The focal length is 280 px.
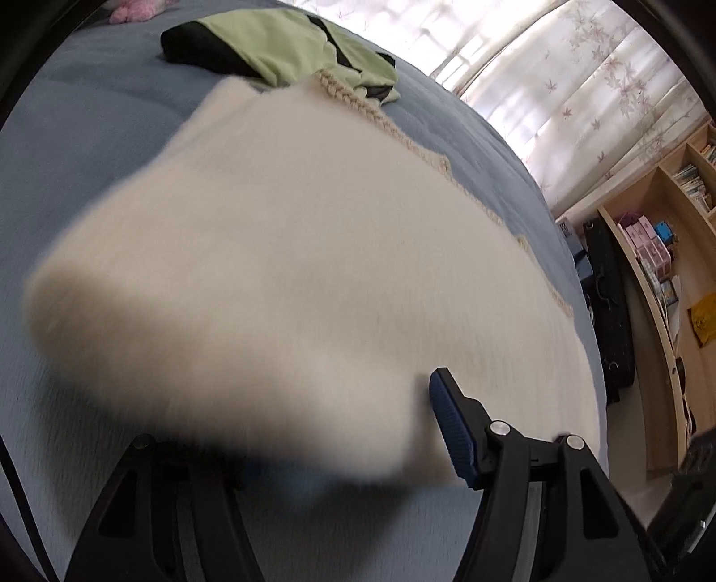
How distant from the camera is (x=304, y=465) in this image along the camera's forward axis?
0.272 feet

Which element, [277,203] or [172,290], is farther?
[277,203]

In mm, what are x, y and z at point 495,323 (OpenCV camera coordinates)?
(92, 13, 168)

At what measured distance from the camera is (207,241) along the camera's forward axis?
0.300 feet

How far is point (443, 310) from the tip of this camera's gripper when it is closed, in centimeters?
5.8

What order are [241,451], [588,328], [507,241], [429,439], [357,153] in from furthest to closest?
[588,328]
[507,241]
[357,153]
[429,439]
[241,451]

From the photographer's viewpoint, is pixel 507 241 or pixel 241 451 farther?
pixel 507 241

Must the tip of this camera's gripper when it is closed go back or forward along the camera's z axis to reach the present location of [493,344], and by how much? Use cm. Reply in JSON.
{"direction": "forward", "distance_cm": 2.5}

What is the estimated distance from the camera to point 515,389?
152 millimetres

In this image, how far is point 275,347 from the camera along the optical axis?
0.294 ft

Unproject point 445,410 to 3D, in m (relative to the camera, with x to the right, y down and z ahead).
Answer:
(0.034, 0.040, 0.095)

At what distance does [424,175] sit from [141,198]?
21.0 centimetres

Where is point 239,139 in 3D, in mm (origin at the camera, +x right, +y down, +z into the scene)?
(-63, -89, 120)

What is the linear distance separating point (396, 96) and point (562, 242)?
0.728 metres

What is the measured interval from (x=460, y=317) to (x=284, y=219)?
4.20 inches

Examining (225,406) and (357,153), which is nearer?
(225,406)

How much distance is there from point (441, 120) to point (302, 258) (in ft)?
1.711

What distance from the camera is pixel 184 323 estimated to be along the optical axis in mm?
75

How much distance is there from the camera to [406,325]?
0.412ft

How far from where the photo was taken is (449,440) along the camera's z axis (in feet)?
0.282

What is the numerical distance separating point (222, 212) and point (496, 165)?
0.658m

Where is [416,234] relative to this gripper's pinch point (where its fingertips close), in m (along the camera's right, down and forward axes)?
(0.037, -0.078, 0.034)

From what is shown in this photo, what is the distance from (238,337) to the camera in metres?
0.084

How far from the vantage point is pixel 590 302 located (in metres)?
0.847

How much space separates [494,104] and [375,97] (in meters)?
1.008

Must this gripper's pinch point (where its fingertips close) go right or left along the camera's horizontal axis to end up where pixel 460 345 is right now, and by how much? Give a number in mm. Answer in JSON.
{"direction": "right", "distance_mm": 55}

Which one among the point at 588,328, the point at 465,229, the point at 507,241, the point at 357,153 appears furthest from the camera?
the point at 588,328
